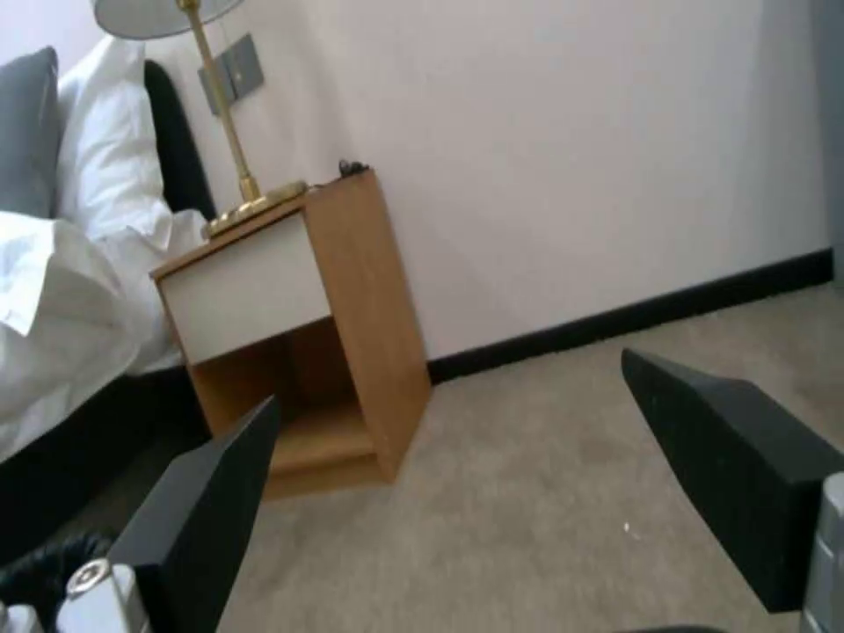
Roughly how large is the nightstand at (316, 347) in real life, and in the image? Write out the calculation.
True size ≈ 48.8 cm
Edge pixels: (196, 391), (414, 313)
Apparent size = √((414 − 196)² + (391 − 313)²) = 232 px
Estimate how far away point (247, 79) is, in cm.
104.7
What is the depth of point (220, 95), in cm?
87.0
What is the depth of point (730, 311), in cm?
84.1
